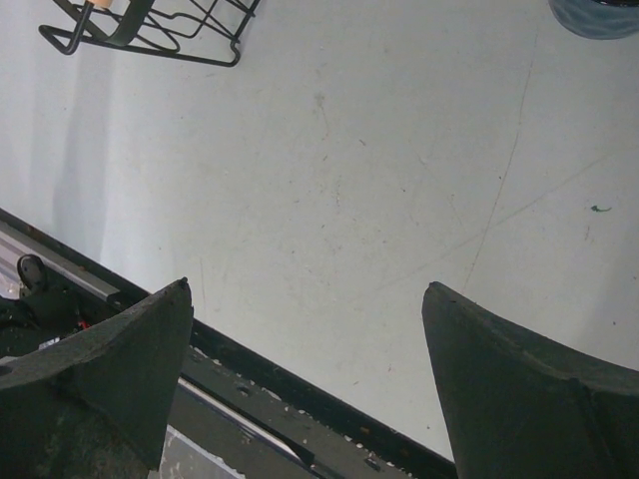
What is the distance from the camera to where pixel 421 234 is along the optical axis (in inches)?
14.57

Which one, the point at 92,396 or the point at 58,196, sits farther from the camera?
the point at 58,196

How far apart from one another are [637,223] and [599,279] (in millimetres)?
48

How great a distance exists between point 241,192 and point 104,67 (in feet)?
0.747

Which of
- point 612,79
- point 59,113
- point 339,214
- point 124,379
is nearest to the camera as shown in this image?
point 124,379

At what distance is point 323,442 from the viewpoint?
0.442m

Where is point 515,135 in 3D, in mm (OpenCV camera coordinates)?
(149, -79, 329)

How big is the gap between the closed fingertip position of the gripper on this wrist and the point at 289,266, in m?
0.280

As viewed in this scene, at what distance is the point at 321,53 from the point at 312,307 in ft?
0.775

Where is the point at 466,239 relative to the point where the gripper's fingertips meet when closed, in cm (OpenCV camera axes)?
(12.5, -1.6, 20.6)

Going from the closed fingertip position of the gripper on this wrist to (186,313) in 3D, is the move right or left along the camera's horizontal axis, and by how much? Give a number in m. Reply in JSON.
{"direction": "left", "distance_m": 0.039}

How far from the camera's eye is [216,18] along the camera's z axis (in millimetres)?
413

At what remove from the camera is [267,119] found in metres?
0.411

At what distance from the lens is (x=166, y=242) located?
1.601 feet

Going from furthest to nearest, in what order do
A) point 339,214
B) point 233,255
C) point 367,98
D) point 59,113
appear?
1. point 59,113
2. point 233,255
3. point 339,214
4. point 367,98

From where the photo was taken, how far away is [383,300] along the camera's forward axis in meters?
0.393

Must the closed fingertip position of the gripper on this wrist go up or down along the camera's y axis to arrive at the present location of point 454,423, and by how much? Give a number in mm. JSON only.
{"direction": "down", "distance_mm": 33}

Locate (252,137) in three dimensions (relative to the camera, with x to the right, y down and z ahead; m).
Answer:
(-0.066, -0.100, 0.421)

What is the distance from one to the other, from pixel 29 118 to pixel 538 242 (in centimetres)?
60.9

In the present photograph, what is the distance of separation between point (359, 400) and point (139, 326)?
0.357 m

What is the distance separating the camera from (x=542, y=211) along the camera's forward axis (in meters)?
0.330

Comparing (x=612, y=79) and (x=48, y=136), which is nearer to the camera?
(x=612, y=79)

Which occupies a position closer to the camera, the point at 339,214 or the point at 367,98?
the point at 367,98

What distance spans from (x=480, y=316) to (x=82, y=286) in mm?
561

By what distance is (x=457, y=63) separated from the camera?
0.337 metres

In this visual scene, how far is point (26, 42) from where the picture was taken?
20.82 inches

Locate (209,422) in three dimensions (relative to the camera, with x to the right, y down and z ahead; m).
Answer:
(-0.130, 0.215, 0.501)
